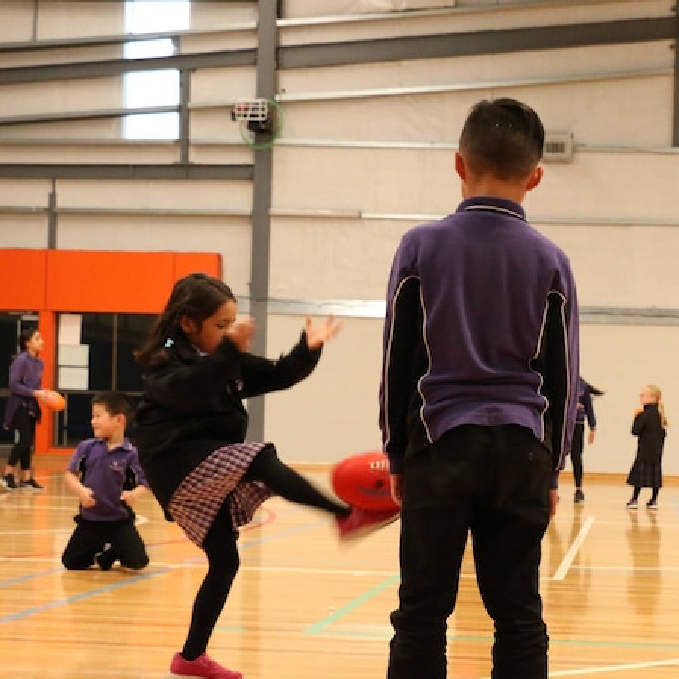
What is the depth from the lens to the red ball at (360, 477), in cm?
402.3
